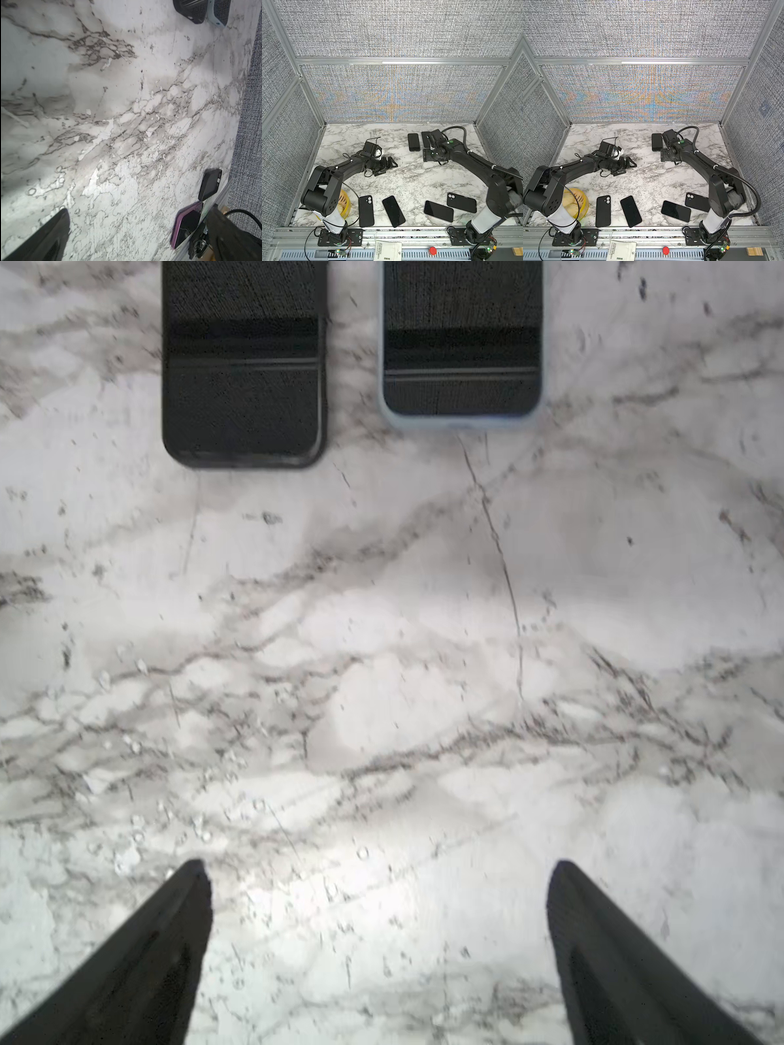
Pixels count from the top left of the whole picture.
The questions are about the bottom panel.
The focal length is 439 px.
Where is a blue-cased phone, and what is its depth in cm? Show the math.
Pixel: (463, 344)
Edge pixels: (382, 341), (543, 341)
Span in the image = 543 − 382 = 161 px
Actual span ≈ 7.0 cm
Depth = focal length × actual span / span in the image = 439 × 7.0 / 161 = 19.1 cm
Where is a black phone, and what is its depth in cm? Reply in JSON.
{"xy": [243, 363], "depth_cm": 19.4}
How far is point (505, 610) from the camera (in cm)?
20.5
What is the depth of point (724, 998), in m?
0.206
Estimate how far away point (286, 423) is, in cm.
19.5
